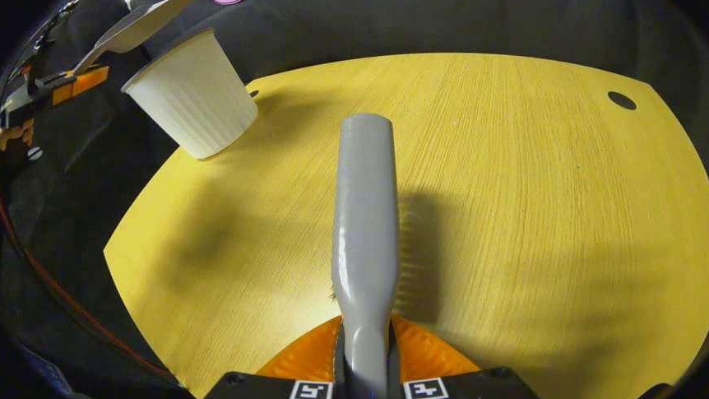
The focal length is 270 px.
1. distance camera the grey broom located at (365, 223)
Looks like 11.5 cm.
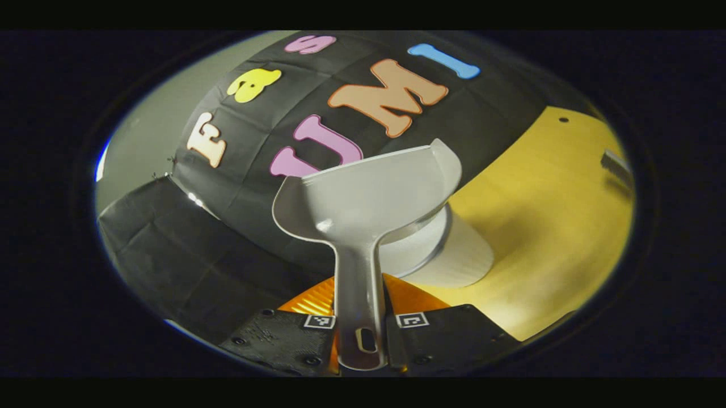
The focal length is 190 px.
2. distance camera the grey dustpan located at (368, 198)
Looks like 19.3 cm.
